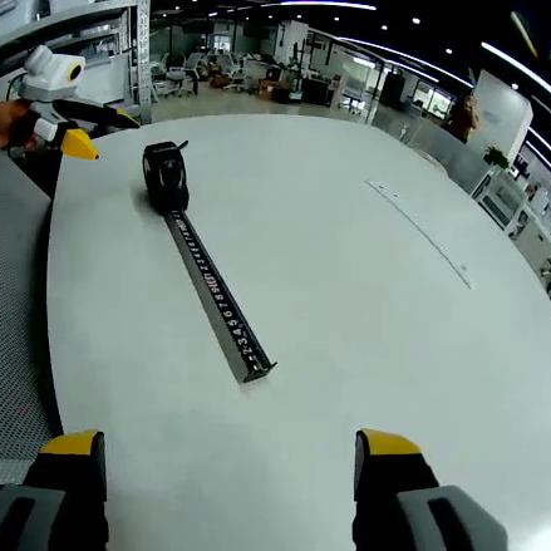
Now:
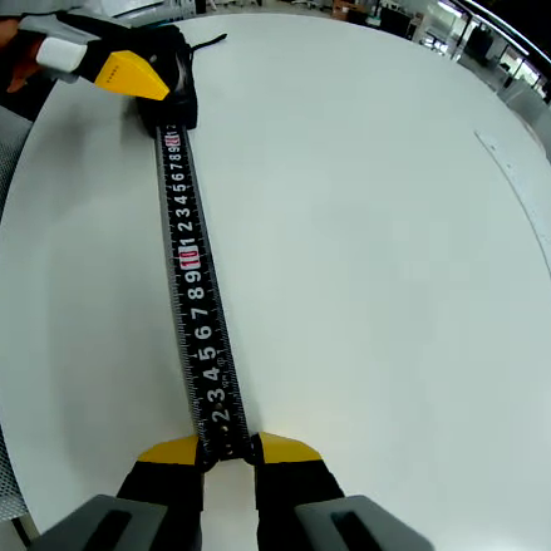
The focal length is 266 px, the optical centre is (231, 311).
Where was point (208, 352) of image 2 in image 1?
[227, 314]
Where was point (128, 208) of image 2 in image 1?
[161, 260]
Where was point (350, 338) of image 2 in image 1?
[297, 308]
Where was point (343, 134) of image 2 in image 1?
[274, 211]
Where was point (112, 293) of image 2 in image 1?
[161, 302]
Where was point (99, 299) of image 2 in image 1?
[152, 306]
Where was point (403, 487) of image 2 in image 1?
[365, 388]
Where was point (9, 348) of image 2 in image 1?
[75, 346]
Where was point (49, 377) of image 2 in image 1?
[117, 356]
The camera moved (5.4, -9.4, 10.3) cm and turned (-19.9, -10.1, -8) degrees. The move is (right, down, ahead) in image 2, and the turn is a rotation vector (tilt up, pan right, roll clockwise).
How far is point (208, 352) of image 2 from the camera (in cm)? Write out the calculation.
In image 1: (227, 314)
Lens distortion: small
Corrected for the turn = (227, 314) rotated by (19.9, 10.1, 8) degrees = (282, 220)
Shift in y = 220 - 352 = -132 px
Pixels from centre = 220 - 311 = -91 px
Depth = (focal length · move down - pixels from centre · move ahead) / shift = (266 · (-9.4) - (-91) · 10.3) / (-132) = (-2500.4 - (-937.3)) / (-132) = -1563.1 / (-132) = 11.8 cm
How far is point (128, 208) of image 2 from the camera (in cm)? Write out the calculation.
In image 1: (161, 260)
Lens distortion: too large to triangulate
Depth by eye ≈ 15.9 cm
